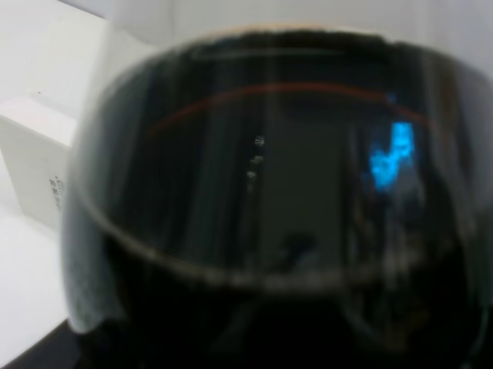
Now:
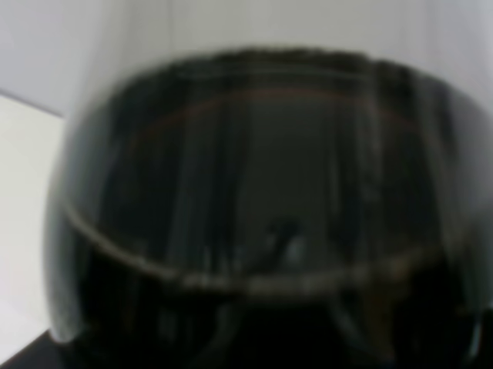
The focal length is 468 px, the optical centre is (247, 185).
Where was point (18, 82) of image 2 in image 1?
out of view
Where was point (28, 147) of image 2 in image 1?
out of view
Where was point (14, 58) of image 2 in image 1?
out of view
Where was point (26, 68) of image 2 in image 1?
out of view
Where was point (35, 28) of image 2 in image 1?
out of view
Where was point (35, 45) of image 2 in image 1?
out of view
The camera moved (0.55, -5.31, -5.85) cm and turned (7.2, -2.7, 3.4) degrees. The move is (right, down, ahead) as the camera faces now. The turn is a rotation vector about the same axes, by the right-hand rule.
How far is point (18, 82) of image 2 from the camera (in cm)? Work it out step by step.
In image 1: out of view, so can't triangulate
Estimated depth ≈ 59.9 cm
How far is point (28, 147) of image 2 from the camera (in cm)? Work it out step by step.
In image 1: out of view, so can't triangulate
Estimated depth ≈ 58.8 cm
